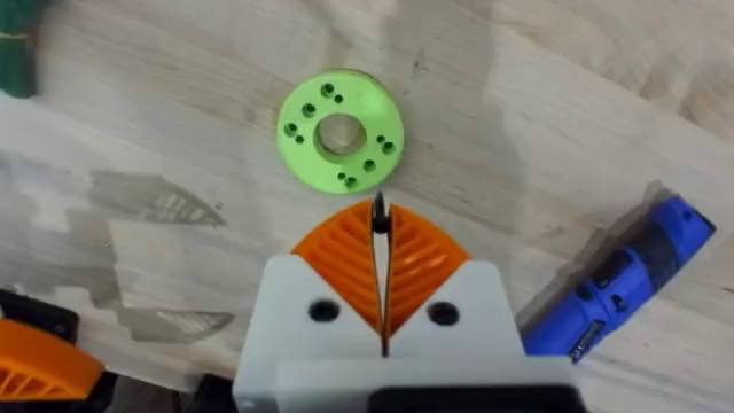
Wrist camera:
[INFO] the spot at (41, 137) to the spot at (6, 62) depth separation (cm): 4.8
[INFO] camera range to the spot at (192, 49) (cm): 28.1
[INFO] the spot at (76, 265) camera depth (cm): 36.9
